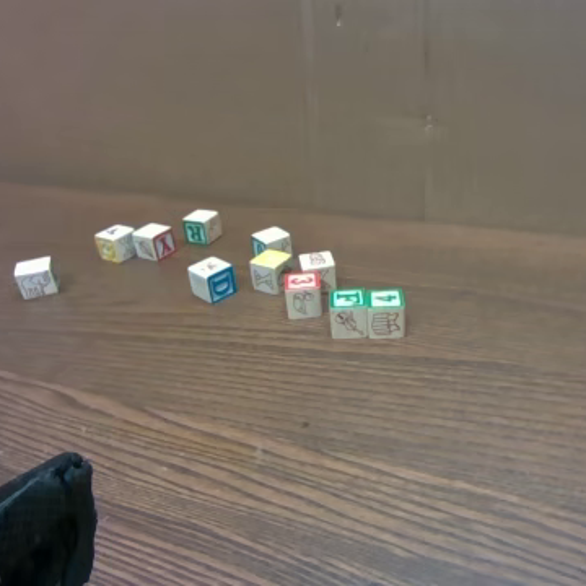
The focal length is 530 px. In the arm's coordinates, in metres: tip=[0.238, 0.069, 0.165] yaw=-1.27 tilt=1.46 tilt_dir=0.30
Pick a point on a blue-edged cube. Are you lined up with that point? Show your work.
Blue-edged cube: at (212, 274)
Where the gripper would land, going straight down: below the picture
Offset right in the picture ≈ -0.148 m
Offset up in the picture ≈ 0.358 m
Picture right, in the arm's axes = (cos(yaw), sin(yaw)) = (cos(-1.27), sin(-1.27)) = (0.296, -0.955)
Picture up, in the arm's axes = (-sin(yaw), cos(yaw)) = (0.955, 0.296)
Move = offset right · picture right + offset up · picture up = -0.148 · (0.296, -0.955) + 0.358 · (0.955, 0.296) = (0.298, 0.247) m
Goal = tip + move = (0.238, 0.069) + (0.298, 0.247) = (0.536, 0.316) m
Length of the move = √(0.298² + 0.247²) = 0.387 m
Lined up (within 0.02 m)? 0.387 ≥ 0.02, so no
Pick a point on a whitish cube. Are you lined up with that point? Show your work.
Whitish cube: at (349, 300)
Where the gripper would land, going straight down: below the picture
Offset right in the picture ≈ -0.021 m
Offset up in the picture ≈ 0.301 m
Picture right, in the arm's axes = (cos(yaw), sin(yaw)) = (cos(-1.27), sin(-1.27)) = (0.296, -0.955)
Picture up, in the arm's axes = (-sin(yaw), cos(yaw)) = (0.955, 0.296)
Move = offset right · picture right + offset up · picture up = -0.021 · (0.296, -0.955) + 0.301 · (0.955, 0.296) = (0.281, 0.109) m
Goal = tip + move = (0.238, 0.069) + (0.281, 0.109) = (0.519, 0.178) m
Length of the move = √(0.281² + 0.109²) = 0.301 m
Lined up (within 0.02 m)? 0.301 ≥ 0.02, so no
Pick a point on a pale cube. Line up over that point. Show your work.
Pale cube: at (301, 284)
Where the gripper would land, going straight down: below the picture
Offset right in the picture ≈ -0.063 m
Offset up in the picture ≈ 0.331 m
Picture right, in the arm's axes = (cos(yaw), sin(yaw)) = (cos(-1.27), sin(-1.27)) = (0.296, -0.955)
Picture up, in the arm's axes = (-sin(yaw), cos(yaw)) = (0.955, 0.296)
Move = offset right · picture right + offset up · picture up = -0.063 · (0.296, -0.955) + 0.331 · (0.955, 0.296) = (0.297, 0.158) m
Goal = tip + move = (0.238, 0.069) + (0.297, 0.158) = (0.535, 0.227) m
Length of the move = √(0.297² + 0.158²) = 0.336 m
Lined up already (within 0.02 m)? 0.336 ≥ 0.02, so no
